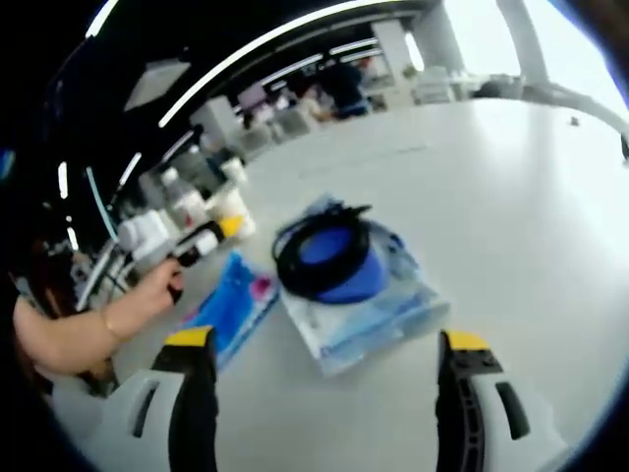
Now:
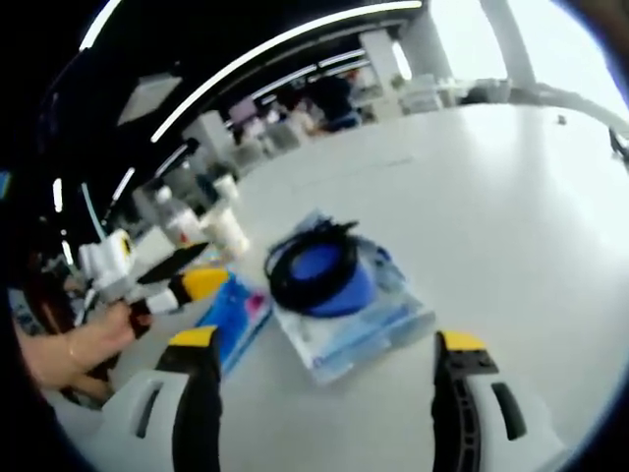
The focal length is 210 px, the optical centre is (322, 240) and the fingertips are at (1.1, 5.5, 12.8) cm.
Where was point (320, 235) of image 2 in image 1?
[331, 218]
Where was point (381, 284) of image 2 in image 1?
[394, 271]
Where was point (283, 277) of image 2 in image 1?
[291, 261]
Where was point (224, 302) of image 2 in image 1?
[228, 285]
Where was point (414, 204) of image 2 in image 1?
[427, 191]
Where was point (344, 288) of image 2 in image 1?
[354, 274]
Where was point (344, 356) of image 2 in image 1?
[354, 345]
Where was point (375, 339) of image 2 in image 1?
[386, 329]
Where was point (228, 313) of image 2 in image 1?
[232, 297]
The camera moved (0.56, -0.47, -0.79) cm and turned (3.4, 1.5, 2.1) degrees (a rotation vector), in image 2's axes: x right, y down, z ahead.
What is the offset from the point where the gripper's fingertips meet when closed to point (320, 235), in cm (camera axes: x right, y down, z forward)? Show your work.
In image 1: (331, 218)
Lens distortion: small
Without the rotation = (331, 218) rotated by (-3.4, -1.5, -2.1) degrees = (325, 230)
Parallax in x = 325 - 320 = 5 px, too small to triangulate
Estimated depth ≈ 26.0 cm
Right of the camera = (x - centre x) × depth / focal length = (320 - 322) × 26.0 / 210 = -0.2 cm
Down from the camera = (y - centre y) × depth / focal length = (235 - 240) × 26.0 / 210 = -0.6 cm
From the fingertips = (right, down, depth) - fingertips = (-0.2, -0.6, 26.0) - (1.1, 5.5, 12.8) = (-1.3, -6.1, 13.2) cm
Would closing now pinch that exact spot? no
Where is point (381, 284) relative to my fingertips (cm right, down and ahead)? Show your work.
In image 1: (394, 271)
Lens distortion: small
Without the rotation = (394, 271) rotated by (-3.4, -1.5, -2.1) degrees = (390, 281)
Parallax in x = 390 - 381 = 9 px, too small to triangulate
Estimated depth ≈ 18.5 cm
Right of the camera ≈ 5.4 cm
Down from the camera ≈ 4.1 cm
From the fingertips = (right, down, depth) - fingertips = (5.4, 4.1, 18.5) - (1.1, 5.5, 12.8) = (4.3, -1.4, 5.7) cm
Would closing now pinch that exact spot? no
